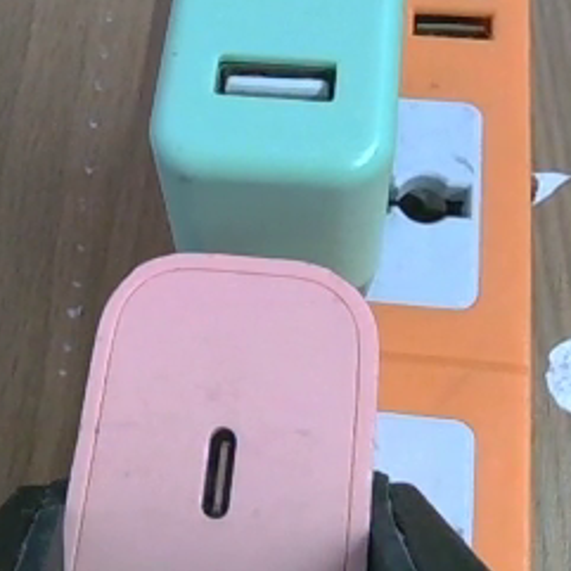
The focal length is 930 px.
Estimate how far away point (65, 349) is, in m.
0.165
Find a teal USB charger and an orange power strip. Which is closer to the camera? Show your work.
Teal USB charger: at (273, 119), depth: about 9.6 cm
Orange power strip: at (453, 361), depth: about 12.8 cm
Compare the depths: 9.6 < 12.8
Answer: teal USB charger
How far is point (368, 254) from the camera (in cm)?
11.2
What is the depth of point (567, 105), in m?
0.182
